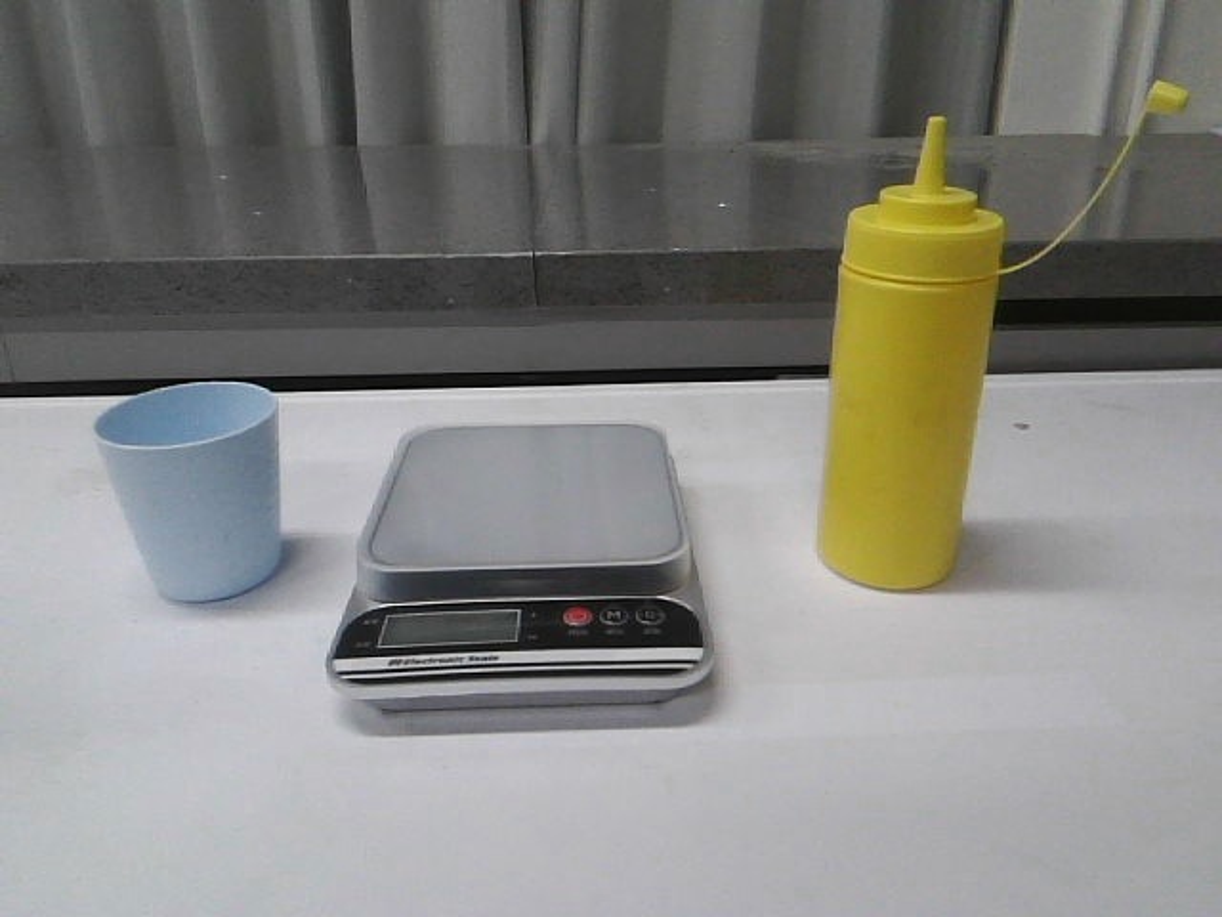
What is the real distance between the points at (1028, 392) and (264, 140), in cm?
103.7
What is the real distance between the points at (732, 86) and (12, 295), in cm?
87.7
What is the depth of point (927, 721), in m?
0.349
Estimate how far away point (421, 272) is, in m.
0.628
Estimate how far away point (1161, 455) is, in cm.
54.9
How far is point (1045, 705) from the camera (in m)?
0.355
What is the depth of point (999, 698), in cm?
35.9
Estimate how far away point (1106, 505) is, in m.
0.496
